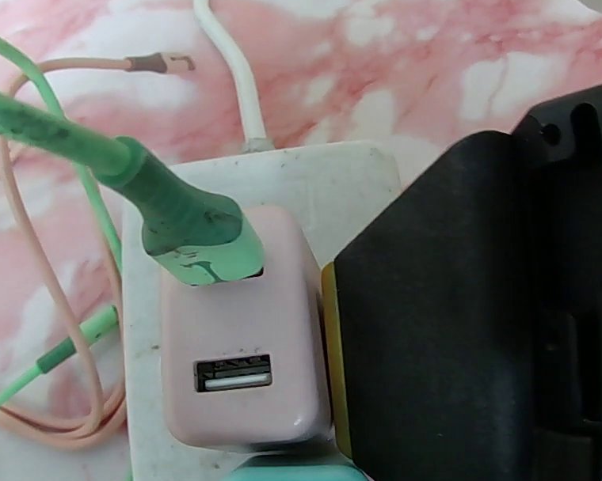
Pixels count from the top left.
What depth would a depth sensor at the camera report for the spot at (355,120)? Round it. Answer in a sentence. The distance from the camera to the spot at (355,120) is 0.18 m.
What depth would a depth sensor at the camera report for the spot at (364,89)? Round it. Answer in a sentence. The distance from the camera to the spot at (364,89) is 0.19 m.
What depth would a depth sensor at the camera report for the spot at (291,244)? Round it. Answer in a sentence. The distance from the camera to the spot at (291,244) is 0.09 m.
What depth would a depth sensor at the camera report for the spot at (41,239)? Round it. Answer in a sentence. The distance from the camera to the spot at (41,239) is 0.18 m.
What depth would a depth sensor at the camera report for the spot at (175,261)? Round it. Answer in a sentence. The distance from the camera to the spot at (175,261) is 0.08 m.
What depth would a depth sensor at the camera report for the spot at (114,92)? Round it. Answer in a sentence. The distance from the camera to the spot at (114,92) is 0.20 m.
